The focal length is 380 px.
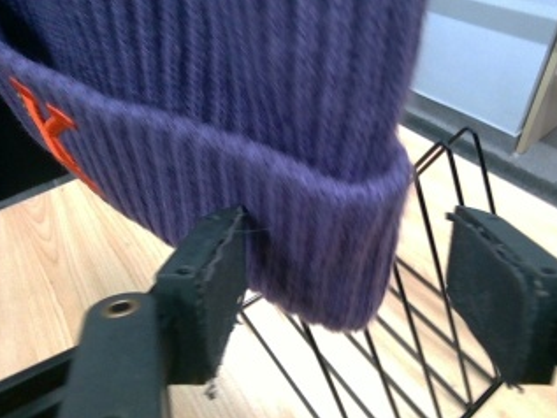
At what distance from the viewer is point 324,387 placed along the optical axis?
0.30 m

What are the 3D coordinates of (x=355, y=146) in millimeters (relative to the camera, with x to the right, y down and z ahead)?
(21, -17, 101)

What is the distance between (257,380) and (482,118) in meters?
1.46

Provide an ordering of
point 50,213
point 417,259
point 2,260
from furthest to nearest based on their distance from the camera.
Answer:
point 50,213 > point 2,260 > point 417,259

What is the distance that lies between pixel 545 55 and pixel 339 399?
131.9 cm

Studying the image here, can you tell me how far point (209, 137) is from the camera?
121 millimetres

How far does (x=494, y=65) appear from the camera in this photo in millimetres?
1277

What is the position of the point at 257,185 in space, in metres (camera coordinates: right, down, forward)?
(-0.006, -0.007, 0.117)

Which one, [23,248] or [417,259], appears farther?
[23,248]

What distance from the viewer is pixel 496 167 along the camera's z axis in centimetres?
130.6

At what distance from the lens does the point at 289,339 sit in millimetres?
334

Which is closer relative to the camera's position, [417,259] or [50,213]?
[417,259]

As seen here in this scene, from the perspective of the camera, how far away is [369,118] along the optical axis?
9.6cm

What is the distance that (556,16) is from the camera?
1.05 meters

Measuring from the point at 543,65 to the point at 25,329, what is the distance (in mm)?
1440

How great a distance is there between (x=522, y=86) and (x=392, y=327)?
1.28 meters

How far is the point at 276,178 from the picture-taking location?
11.2 cm

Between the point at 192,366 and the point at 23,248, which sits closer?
the point at 192,366

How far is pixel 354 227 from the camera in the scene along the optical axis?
109 mm

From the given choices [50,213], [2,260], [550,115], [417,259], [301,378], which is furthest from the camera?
[550,115]

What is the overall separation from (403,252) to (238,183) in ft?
1.01

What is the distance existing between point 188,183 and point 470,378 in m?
0.28

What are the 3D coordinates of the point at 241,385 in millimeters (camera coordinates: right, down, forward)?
(-29, 143, 312)
